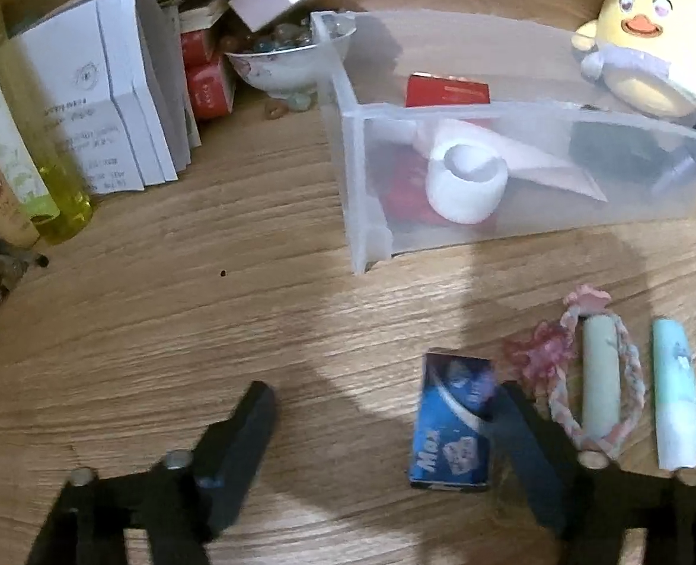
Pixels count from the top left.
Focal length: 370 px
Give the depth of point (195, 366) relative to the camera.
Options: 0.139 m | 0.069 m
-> 0.139 m
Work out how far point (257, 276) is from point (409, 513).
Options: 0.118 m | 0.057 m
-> 0.118 m
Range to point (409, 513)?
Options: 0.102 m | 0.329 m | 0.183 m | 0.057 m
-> 0.102 m
